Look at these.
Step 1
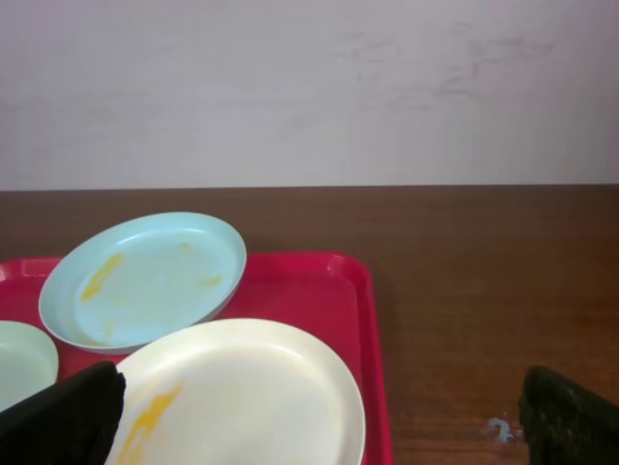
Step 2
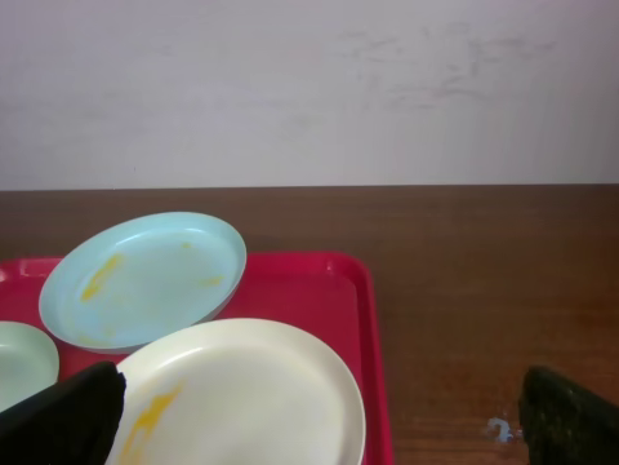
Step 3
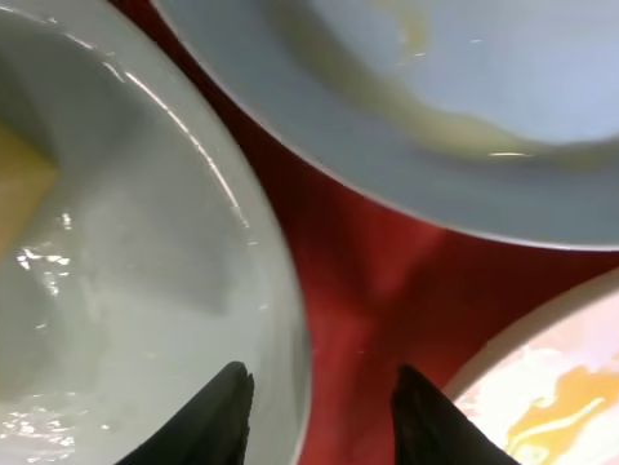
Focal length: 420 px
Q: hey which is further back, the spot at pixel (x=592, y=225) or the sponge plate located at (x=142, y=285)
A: The sponge plate located at (x=142, y=285)
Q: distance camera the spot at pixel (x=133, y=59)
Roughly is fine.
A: 4in
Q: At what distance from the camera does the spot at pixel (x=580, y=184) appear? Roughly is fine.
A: 3in
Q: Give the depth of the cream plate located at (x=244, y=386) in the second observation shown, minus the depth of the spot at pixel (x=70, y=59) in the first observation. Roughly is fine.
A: -11in
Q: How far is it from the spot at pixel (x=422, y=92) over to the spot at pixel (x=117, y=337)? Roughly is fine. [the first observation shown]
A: 18in
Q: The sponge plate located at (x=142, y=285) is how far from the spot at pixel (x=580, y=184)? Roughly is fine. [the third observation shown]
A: 4in
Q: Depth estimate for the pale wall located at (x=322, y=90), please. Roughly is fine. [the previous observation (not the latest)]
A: 22in
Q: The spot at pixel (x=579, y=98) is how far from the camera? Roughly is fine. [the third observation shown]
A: 3in
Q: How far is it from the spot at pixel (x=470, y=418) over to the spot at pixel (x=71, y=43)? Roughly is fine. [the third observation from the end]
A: 25in
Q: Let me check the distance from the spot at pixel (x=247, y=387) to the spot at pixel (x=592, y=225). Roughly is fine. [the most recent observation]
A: 3in
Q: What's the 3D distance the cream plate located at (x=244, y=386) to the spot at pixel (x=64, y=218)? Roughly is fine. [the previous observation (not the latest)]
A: 17in
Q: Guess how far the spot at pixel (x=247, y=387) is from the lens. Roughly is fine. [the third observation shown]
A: 4in
